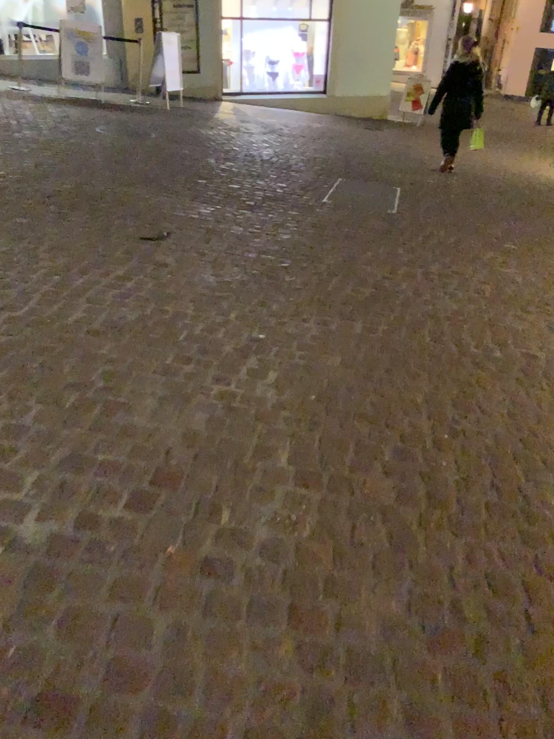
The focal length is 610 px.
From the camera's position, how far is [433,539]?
5.61 ft

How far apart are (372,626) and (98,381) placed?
4.38 feet

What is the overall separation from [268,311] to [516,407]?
122cm

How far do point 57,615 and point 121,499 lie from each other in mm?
397

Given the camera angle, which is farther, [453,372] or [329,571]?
[453,372]

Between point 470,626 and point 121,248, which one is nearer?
point 470,626

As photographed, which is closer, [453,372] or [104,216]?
[453,372]

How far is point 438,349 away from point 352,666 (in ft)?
5.84

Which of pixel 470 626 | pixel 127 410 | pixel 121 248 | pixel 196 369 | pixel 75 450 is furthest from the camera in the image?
pixel 121 248

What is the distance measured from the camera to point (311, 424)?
2164 mm

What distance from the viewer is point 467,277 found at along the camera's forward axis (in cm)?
388

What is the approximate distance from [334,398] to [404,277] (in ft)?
5.37

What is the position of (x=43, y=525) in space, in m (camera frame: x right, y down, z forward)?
(-0.61, 0.43, 1.60)

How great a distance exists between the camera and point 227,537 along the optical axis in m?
1.64

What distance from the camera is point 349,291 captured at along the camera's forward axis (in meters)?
3.38

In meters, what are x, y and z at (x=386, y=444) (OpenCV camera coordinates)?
(0.38, 0.29, 2.10)

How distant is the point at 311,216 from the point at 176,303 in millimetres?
2065

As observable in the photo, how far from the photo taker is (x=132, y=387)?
2.26 meters

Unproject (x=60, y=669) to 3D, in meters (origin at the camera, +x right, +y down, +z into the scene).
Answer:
(-0.44, 0.63, 1.25)

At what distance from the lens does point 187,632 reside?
1.37 m

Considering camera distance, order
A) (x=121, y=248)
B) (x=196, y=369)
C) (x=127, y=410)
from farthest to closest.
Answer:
1. (x=121, y=248)
2. (x=196, y=369)
3. (x=127, y=410)

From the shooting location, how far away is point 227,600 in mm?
1453

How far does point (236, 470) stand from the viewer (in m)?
1.89
